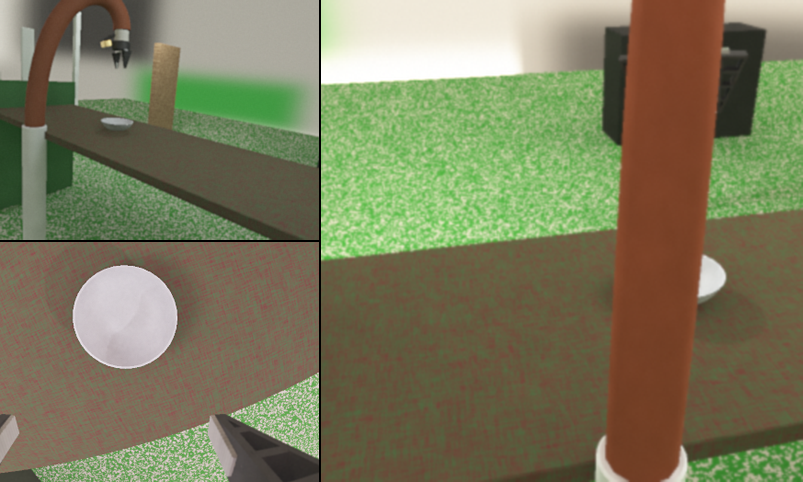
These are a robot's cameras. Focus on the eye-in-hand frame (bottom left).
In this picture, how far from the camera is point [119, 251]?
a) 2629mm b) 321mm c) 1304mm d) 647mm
b) 321mm
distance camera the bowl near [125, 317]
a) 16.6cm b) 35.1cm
b) 35.1cm
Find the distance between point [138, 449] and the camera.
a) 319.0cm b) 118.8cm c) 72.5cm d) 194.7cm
b) 118.8cm
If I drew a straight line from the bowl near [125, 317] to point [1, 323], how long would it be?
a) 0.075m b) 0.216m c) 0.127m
b) 0.216m
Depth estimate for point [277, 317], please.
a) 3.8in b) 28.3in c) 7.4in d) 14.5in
d) 14.5in
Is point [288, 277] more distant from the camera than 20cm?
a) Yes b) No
a) Yes
